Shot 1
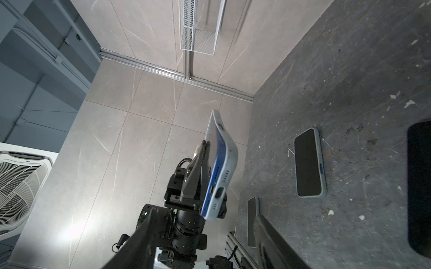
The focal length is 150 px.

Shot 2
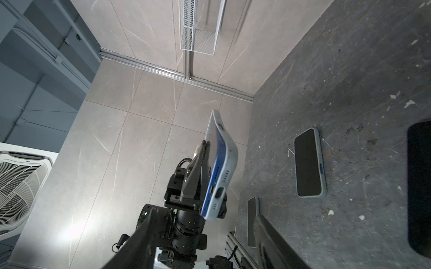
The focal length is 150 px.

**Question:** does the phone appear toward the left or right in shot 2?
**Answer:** right

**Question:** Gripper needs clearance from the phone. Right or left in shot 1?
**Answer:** left

